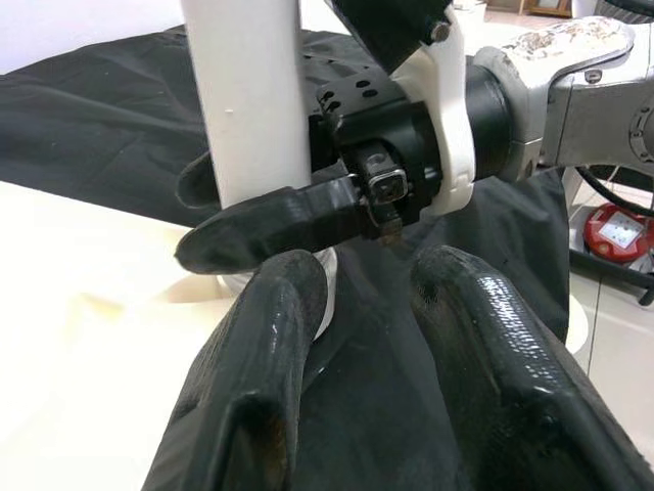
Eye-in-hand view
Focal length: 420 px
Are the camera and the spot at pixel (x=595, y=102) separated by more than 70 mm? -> yes
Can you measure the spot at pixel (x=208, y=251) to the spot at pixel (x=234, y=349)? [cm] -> 8.3
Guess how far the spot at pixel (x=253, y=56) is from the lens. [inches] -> 5.0
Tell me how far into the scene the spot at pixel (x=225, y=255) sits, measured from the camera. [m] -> 0.138
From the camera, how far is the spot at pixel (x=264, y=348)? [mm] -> 62
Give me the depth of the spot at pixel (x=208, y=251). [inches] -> 5.5
